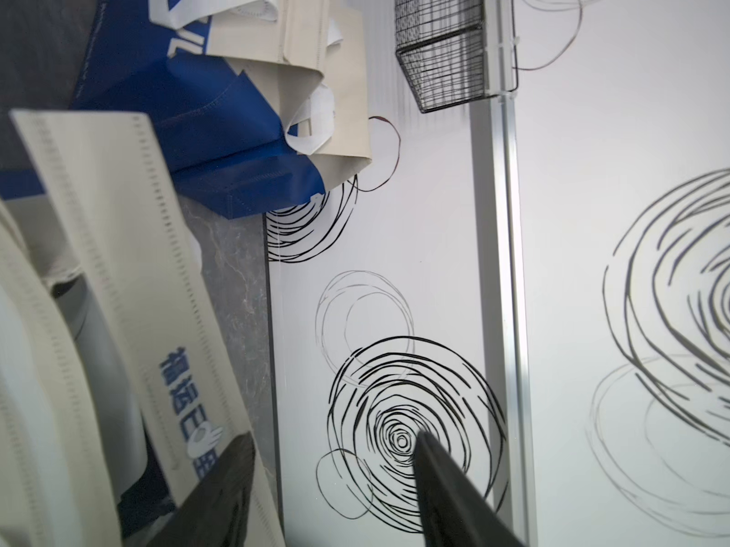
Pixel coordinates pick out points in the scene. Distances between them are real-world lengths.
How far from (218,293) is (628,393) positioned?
58.6cm

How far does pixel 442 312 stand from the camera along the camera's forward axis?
1.715 ft

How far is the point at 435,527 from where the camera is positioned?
0.268 ft

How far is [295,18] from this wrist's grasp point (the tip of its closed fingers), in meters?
0.28

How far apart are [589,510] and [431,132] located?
1.839 feet

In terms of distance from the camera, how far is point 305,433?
607mm

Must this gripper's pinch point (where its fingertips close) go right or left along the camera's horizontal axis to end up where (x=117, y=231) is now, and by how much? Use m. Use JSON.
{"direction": "left", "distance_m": 0.068}

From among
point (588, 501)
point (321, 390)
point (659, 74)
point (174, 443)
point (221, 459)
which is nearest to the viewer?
point (221, 459)

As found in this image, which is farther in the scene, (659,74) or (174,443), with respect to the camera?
(659,74)

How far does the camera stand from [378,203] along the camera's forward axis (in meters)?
0.55

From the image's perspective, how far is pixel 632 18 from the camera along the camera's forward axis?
0.43 m

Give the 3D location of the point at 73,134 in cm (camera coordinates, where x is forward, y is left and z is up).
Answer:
(7.5, 7.9, 3.5)

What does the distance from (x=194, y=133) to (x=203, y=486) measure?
323mm

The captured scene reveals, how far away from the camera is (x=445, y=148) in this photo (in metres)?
0.51

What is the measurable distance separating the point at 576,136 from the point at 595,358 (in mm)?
284

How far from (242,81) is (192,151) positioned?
11.7 centimetres

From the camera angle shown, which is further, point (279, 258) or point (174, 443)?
point (279, 258)

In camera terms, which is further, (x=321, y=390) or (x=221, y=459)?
(x=321, y=390)

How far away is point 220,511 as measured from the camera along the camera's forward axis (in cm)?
6.5

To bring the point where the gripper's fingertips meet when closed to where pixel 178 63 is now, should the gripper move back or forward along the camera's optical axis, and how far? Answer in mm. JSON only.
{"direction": "forward", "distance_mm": 128}

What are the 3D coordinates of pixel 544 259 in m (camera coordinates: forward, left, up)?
(0.465, -0.252, 0.019)

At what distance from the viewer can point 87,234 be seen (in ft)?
0.27

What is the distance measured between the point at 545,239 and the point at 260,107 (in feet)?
1.35

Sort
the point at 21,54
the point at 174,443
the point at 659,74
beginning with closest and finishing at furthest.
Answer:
the point at 174,443 < the point at 21,54 < the point at 659,74

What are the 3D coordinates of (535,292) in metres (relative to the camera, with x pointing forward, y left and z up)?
(0.468, -0.242, -0.025)

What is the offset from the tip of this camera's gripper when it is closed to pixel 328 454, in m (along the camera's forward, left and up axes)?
(0.498, 0.065, -0.279)

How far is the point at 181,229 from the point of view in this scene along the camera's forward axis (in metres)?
0.11
